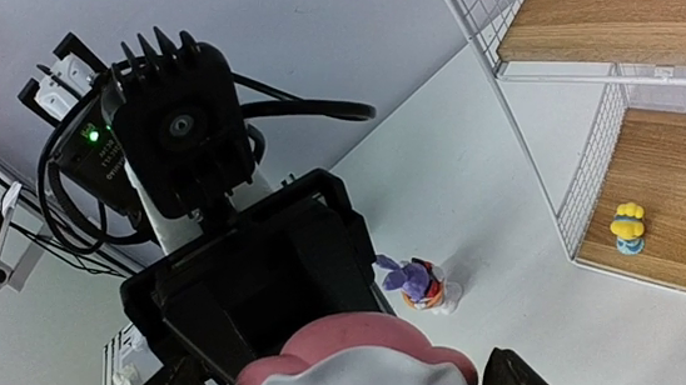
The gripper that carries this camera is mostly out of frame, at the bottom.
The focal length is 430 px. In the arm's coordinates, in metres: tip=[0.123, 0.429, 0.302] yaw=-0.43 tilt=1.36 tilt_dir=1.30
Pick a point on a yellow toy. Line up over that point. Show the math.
Yellow toy: pixel (629, 229)
Where the gripper would land: (340, 381)
Offset right in the picture ≈ 0.112 m
Offset up in the picture ≈ 0.147 m
Picture right, in the arm's axes = (cos(yaw), sin(yaw)) = (cos(-0.43), sin(-0.43)) = (0.909, -0.417)
Picture up, in the arm's axes = (-sin(yaw), cos(yaw)) = (0.417, 0.909)
Move = offset right * picture right + offset up * picture up = 0.112 * (0.909, -0.417) + 0.147 * (0.417, 0.909) = (0.163, 0.087) m
Goal = tip + move = (0.123, 0.429) + (0.163, 0.087) = (0.286, 0.516) m
Length of the move = sqrt(0.163^2 + 0.087^2) = 0.185 m
Lined up before the move (within 0.02 m)? 0.185 >= 0.02, so no
